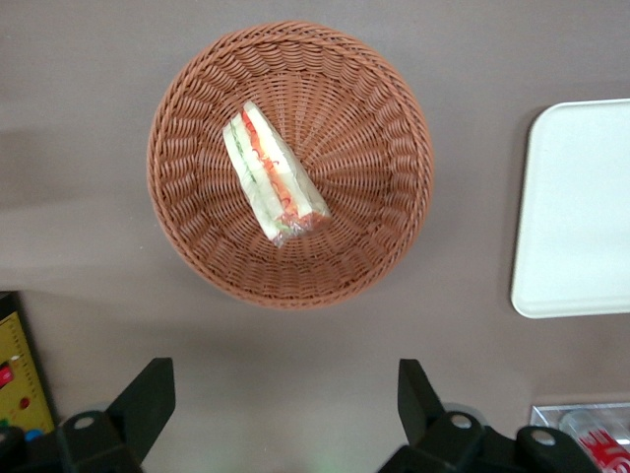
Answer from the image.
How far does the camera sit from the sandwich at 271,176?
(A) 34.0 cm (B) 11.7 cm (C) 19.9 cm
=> A
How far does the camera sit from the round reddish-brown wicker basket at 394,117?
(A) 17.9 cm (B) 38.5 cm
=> B
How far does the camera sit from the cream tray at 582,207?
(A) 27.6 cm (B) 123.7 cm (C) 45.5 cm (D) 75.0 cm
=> C
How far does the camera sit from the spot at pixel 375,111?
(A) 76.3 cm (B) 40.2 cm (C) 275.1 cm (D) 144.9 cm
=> B
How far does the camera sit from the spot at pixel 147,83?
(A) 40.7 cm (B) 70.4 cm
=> A
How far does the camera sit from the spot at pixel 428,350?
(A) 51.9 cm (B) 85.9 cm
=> A
